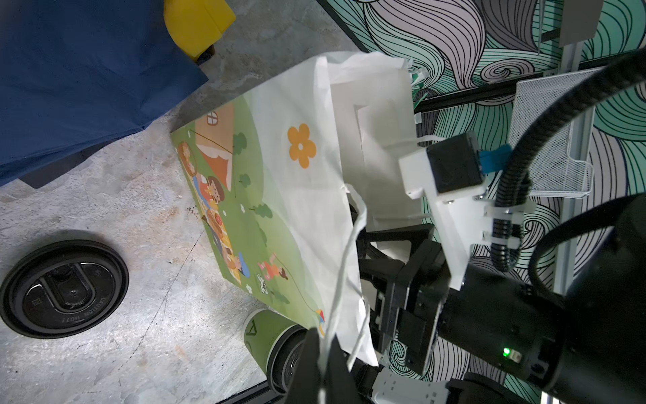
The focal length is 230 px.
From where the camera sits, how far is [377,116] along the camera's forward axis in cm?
21.3

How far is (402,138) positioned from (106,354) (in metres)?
0.40

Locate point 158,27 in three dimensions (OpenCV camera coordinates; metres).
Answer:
(-0.171, -0.181, 0.242)

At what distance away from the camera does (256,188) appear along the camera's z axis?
186mm

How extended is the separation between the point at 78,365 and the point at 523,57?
3.305ft

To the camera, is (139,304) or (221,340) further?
(221,340)

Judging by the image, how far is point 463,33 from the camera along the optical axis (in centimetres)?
54.3

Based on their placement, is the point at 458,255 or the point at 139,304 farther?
the point at 139,304

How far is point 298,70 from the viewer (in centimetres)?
11.9

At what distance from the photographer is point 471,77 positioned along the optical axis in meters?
0.68

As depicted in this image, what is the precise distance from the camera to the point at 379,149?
231 millimetres

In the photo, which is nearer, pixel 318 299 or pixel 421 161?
pixel 421 161

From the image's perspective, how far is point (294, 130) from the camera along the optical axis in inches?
5.23

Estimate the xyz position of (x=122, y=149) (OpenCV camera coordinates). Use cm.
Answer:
(-22.8, -6.3, 26.3)

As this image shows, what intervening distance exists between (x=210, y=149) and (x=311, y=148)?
5.71 inches

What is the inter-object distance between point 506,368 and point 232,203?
0.24 metres

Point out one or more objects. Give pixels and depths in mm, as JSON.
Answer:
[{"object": "blue cloth", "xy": [70, 70], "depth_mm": 187}, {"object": "loose black lid", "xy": [65, 289], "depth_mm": 220}]

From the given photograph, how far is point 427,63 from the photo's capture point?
0.66 m
